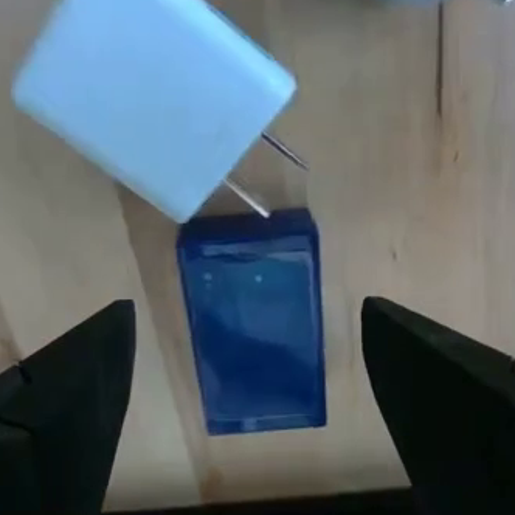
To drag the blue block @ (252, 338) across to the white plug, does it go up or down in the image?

up

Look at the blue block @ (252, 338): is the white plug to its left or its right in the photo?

left

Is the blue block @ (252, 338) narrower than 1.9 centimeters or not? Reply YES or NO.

NO

